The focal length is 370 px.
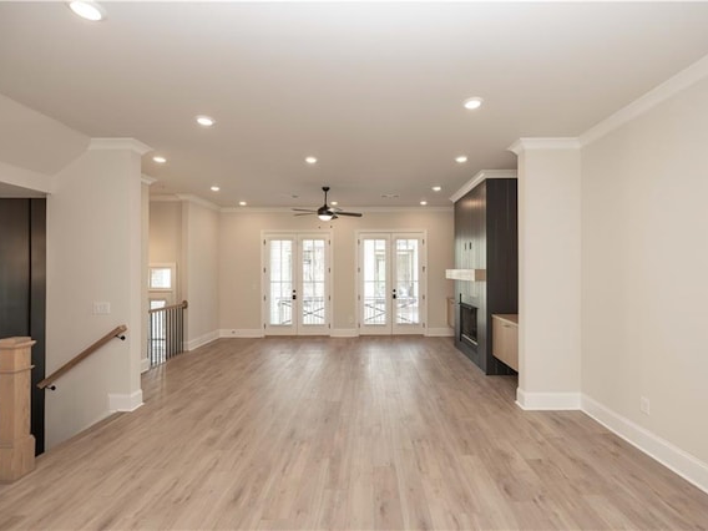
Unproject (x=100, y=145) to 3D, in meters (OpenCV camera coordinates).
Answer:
(-2.83, -1.35, 4.24)

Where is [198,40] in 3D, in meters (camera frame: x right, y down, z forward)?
(-0.96, -1.40, 2.32)

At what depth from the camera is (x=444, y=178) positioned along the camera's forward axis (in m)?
5.84

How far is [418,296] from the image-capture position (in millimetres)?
8556

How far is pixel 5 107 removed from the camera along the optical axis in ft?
10.7

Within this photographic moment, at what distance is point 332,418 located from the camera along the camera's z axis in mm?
3878

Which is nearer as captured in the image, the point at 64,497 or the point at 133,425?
the point at 64,497

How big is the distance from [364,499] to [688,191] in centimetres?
324

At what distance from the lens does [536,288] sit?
4.04m

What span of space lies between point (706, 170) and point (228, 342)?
26.4 ft

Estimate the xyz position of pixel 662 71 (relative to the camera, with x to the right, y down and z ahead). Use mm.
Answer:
(2263, -1420, 2577)

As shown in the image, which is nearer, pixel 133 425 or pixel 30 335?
pixel 133 425

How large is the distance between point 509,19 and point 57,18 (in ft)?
8.43

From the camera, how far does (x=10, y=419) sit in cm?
289

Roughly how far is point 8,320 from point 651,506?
6.70 m

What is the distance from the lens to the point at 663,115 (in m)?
2.84

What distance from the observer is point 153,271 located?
7.41 m

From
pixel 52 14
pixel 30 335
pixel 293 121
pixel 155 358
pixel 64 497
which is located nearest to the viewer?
pixel 52 14

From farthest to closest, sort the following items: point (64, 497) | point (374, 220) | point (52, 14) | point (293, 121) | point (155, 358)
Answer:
1. point (374, 220)
2. point (155, 358)
3. point (293, 121)
4. point (64, 497)
5. point (52, 14)

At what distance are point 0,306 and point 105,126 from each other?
2832 mm

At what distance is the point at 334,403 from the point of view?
170 inches

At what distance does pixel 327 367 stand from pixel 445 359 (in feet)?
6.77

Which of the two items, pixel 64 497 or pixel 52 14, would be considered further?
pixel 64 497
